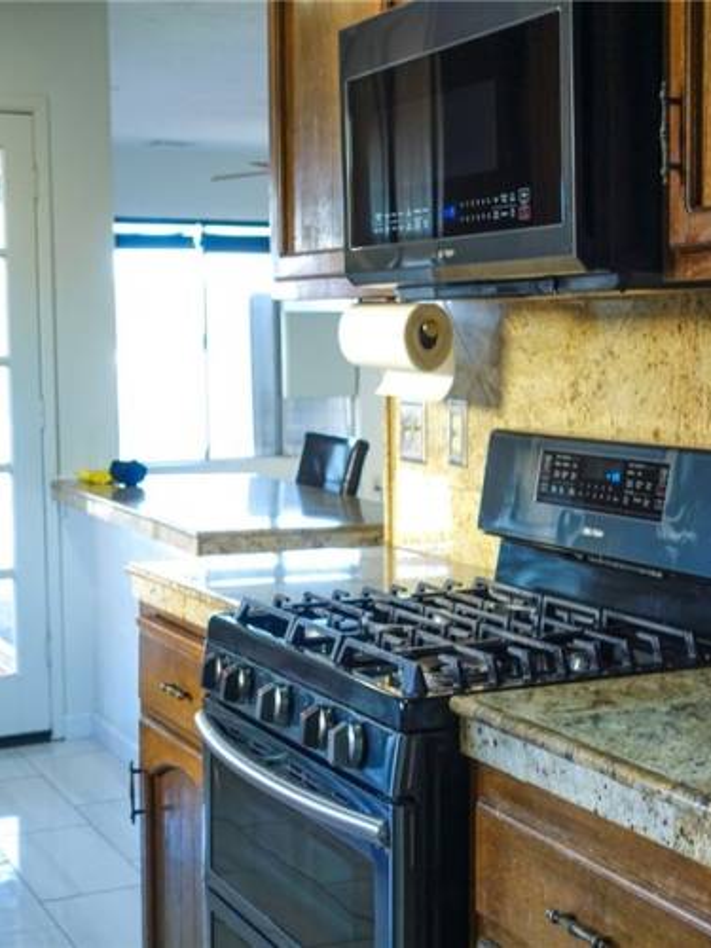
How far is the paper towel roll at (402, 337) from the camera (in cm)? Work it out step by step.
Edges: (337, 337), (454, 337)
True size: about 21.7 cm
Size in the image = 454 - 337 = 117 px
Focal length: about 1530 px
Distance = focal length * true size / size in the image = 1530 * 21.7 / 117 = 283.8 cm
